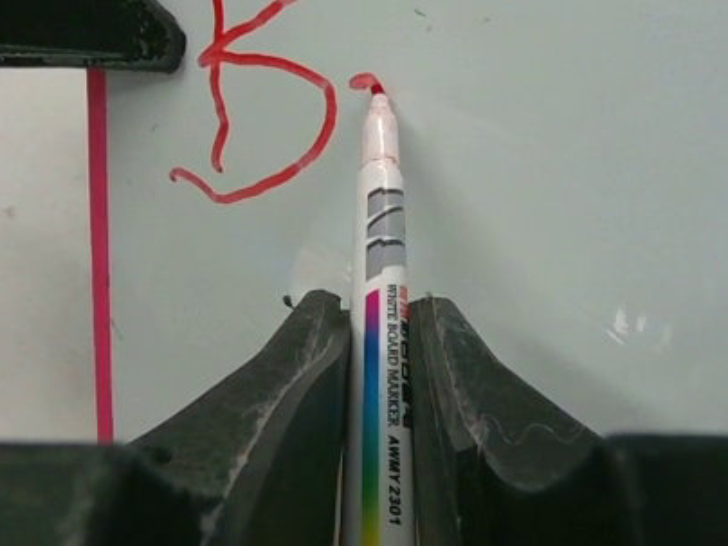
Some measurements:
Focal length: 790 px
How far from pixel <561, 244> is pixel <296, 18>? Give it in cm. Round it.
Answer: 8 cm
What's the depth to pixel <296, 18>? Give it in cm. Round it.
Answer: 19 cm
Find the depth of pixel <561, 244>. Give it in cm. Round it.
Answer: 18 cm
Which is farther from the spot the photo was taken from, pixel <62, 204> or pixel <328, 114>?
Answer: pixel <62, 204>
closer one? pixel <600, 101> / pixel <105, 71>
Answer: pixel <600, 101>
